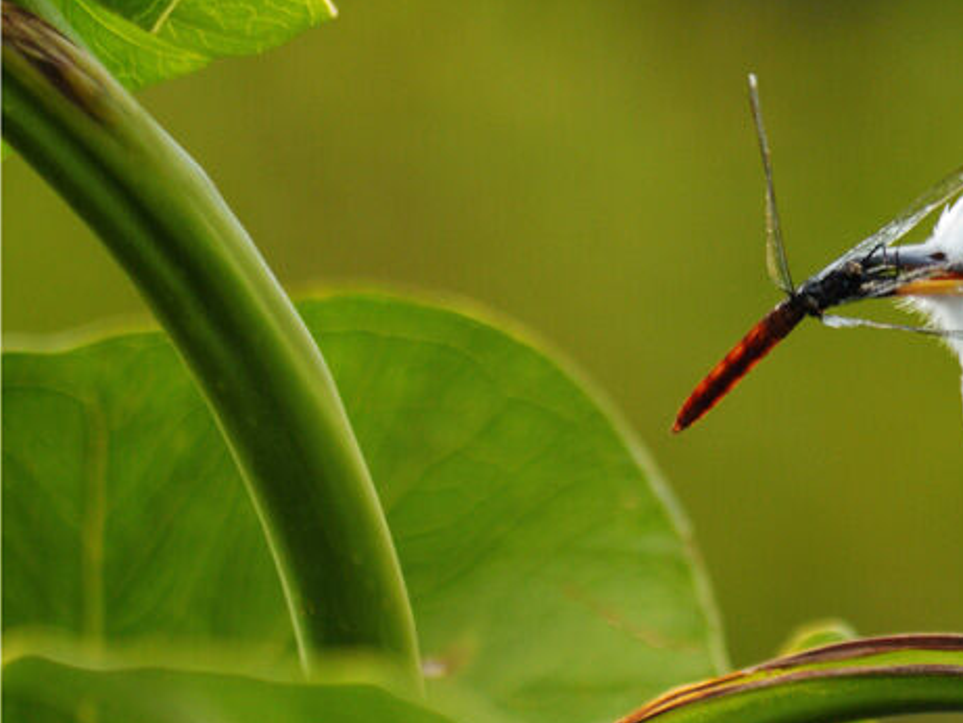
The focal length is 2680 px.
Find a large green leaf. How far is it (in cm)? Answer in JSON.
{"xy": [460, 508], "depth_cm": 46.3}
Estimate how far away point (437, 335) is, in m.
0.466
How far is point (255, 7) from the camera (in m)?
0.429
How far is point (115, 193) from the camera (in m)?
0.341
